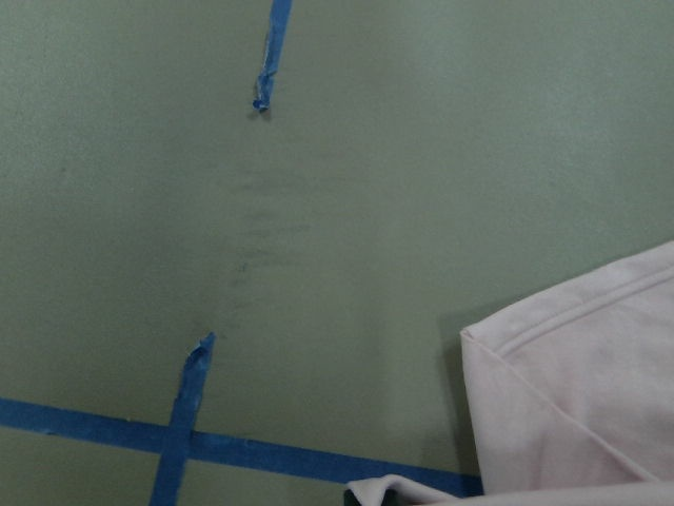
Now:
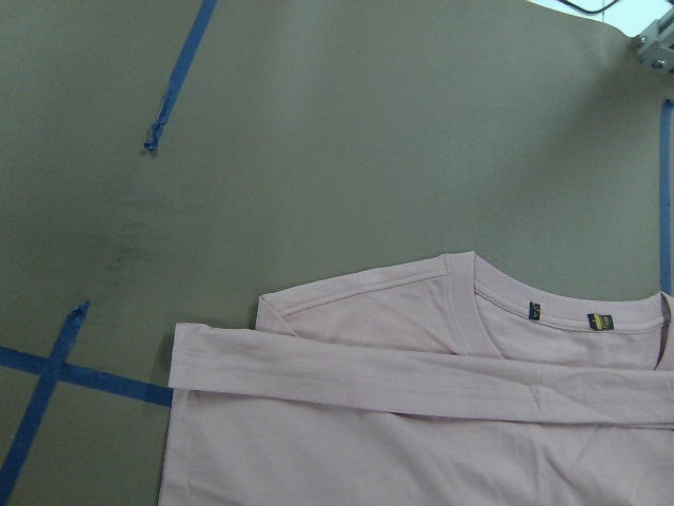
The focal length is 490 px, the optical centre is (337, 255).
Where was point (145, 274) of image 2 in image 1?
[285, 285]
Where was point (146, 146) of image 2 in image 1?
[256, 104]
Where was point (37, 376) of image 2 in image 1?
[157, 456]
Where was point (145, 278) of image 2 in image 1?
[286, 291]
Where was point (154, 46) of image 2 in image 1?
out of view
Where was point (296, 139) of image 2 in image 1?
[458, 65]
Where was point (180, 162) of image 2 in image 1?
[305, 121]
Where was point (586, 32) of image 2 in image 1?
out of view
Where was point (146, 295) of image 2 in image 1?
[292, 315]
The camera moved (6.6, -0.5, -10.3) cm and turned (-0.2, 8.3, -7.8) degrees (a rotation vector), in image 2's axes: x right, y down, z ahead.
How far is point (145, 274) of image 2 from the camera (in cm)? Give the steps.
Same point in image 1: (285, 285)
Lens distortion: small
With the camera's turn undone = (285, 285) rotated by (0.2, -8.3, 7.8) degrees = (208, 272)
Disparity in x = 208 − 145 = 63 px
Pixels from centre = 208 − 337 = -129 px
Depth = (focal length × move right − pixels from centre × move ahead) ÷ disparity = (490 × 6.6 − (-129) × (-10.3)) ÷ 63 = (3234 − 1328.7) ÷ 63 = 1905.3 ÷ 63 = 30.2 cm
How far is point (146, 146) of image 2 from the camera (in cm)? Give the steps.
Same point in image 1: (256, 104)
Lens distortion: small
With the camera's turn undone = (256, 104) rotated by (0.2, -8.3, 7.8) degrees = (203, 82)
Disparity in y = 82 − 146 = -64 px
Pixels from centre = 82 − 255 = -173 px
Depth = (focal length × move down − pixels from centre × move ahead) ÷ disparity = (490 × (-0.5) − (-173) × (-10.3)) ÷ (-64) = (-245 − 1781.9) ÷ (-64) = -2026.9 ÷ (-64) = 31.7 cm
